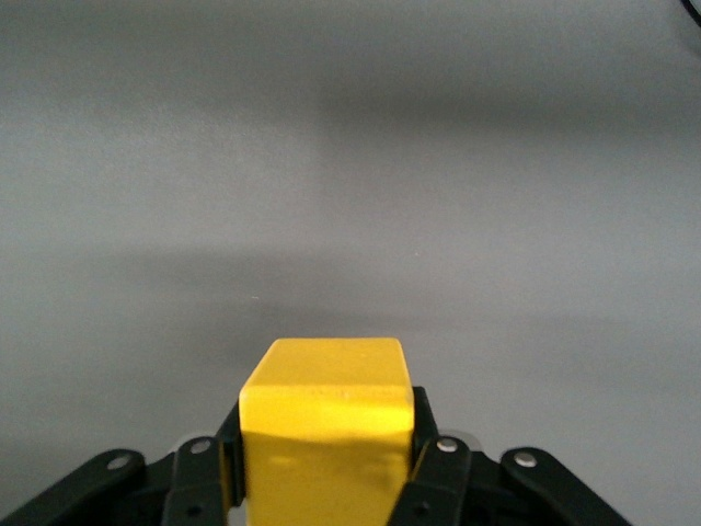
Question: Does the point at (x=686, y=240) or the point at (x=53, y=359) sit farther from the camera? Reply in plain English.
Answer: The point at (x=53, y=359), it's more distant.

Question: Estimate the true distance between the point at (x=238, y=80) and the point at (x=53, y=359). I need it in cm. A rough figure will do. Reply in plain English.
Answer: Approximately 31 centimetres.

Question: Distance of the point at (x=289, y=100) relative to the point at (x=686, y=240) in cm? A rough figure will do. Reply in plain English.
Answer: Estimated: 34 centimetres.

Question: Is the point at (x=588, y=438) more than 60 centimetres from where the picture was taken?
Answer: No.

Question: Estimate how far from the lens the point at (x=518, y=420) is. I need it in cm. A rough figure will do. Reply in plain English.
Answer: The camera is 38 centimetres from the point at (x=518, y=420).

